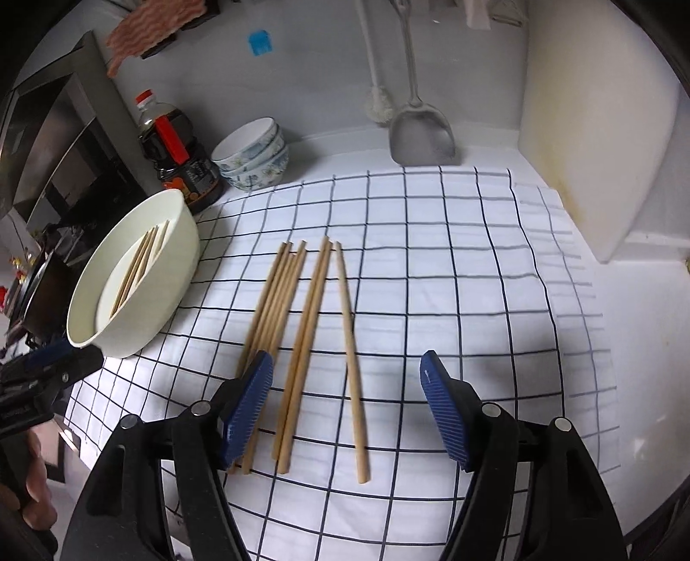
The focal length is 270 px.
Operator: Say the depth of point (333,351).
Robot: 227 millimetres
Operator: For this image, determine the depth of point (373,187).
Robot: 316 millimetres
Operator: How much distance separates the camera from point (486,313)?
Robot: 212 millimetres
